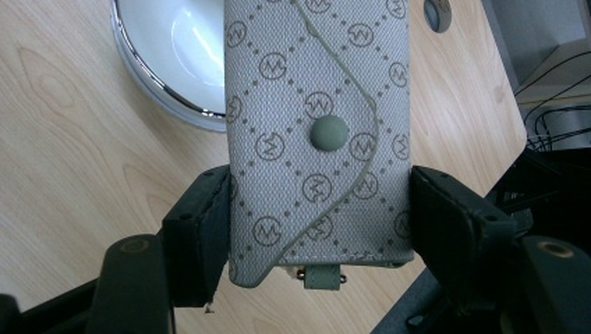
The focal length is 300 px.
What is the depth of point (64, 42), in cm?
20.8
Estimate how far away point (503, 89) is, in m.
0.426
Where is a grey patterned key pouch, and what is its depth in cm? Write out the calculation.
Location: (317, 52)
Opposite edges: (229, 145), (408, 140)
Size in the image = √((408 − 229)² + (145 − 140)²) = 179 px
Actual size ≈ 4.8 cm
Depth = focal length × actual size / size in the image = 300 × 4.8 / 179 = 8.0 cm
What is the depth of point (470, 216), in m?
0.066
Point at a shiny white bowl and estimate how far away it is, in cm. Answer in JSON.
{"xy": [169, 31], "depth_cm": 22.6}
